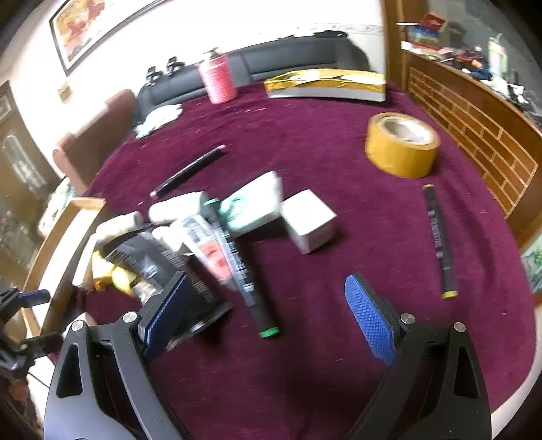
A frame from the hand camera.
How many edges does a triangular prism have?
Nine edges
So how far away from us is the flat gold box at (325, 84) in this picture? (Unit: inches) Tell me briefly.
15.3 inches from the camera.
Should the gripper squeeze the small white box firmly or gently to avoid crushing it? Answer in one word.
Gently
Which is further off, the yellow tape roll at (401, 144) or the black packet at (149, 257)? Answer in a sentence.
The yellow tape roll is the farther one.
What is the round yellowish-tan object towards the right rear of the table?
A roll of tape
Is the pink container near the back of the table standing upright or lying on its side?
Standing upright
